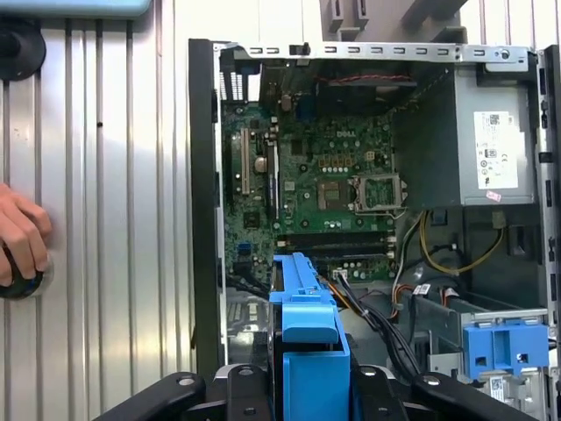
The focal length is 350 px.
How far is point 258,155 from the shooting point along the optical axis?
464 millimetres

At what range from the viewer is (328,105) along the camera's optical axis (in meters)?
0.388

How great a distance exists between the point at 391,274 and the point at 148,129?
0.387 m

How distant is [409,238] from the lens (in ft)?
1.555

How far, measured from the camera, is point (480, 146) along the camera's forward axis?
1.130 ft

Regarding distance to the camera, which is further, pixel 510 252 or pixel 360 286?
pixel 360 286

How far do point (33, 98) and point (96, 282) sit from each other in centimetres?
26.2

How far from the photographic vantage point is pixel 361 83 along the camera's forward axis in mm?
336

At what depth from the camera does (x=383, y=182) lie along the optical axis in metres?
0.479

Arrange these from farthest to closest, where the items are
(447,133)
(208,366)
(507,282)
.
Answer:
(507,282) → (447,133) → (208,366)

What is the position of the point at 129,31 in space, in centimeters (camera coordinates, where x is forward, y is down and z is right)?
(47.6, -25.5, -20.7)

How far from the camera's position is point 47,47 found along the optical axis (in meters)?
0.467

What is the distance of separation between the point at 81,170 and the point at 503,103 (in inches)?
20.07

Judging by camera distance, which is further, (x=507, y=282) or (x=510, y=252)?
(x=507, y=282)

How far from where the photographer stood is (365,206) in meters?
0.469

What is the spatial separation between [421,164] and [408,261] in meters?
0.146

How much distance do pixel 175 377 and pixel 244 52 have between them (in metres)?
0.283

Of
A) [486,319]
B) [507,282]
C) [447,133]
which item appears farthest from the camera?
[507,282]

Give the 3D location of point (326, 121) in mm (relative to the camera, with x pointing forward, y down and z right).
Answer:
(476, -129, 65)

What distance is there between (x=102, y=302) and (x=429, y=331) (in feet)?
1.353

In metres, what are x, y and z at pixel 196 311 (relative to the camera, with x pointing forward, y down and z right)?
(0.298, 0.082, -0.071)

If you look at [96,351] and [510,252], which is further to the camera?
[96,351]

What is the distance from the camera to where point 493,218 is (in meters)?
0.417
